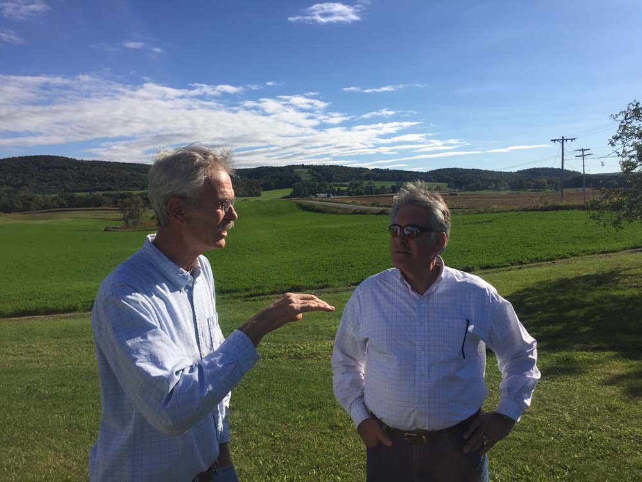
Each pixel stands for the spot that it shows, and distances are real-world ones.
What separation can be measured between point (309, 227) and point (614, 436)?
42836 mm

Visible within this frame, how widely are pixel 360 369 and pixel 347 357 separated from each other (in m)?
0.12

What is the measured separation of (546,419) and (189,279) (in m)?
5.13

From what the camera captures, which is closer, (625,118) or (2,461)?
(2,461)

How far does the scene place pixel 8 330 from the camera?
53.9ft

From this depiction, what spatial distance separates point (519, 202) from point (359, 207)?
1907 centimetres

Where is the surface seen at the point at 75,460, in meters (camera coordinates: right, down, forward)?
(-2.54, 2.27, 4.85)

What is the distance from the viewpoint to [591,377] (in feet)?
24.2

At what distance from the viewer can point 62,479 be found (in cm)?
445

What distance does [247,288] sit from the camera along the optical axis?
2417 cm

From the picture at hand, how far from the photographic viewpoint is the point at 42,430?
5.65 m

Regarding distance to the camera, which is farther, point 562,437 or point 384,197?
point 384,197

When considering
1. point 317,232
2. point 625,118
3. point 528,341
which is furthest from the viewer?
point 317,232

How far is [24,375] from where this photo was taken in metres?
8.78

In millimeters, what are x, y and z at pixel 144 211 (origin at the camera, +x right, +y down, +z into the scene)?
(-23203, -3916, 61406)

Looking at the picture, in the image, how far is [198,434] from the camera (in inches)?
81.0

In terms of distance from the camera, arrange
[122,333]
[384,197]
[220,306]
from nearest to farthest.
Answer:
[122,333] < [220,306] < [384,197]

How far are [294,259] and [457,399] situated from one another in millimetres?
29528

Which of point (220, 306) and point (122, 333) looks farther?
point (220, 306)

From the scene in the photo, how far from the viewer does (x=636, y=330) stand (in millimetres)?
10664

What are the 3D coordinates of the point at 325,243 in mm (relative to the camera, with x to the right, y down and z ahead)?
(346, 186, 38812)

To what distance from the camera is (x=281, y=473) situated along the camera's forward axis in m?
4.54

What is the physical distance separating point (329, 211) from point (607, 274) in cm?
4504
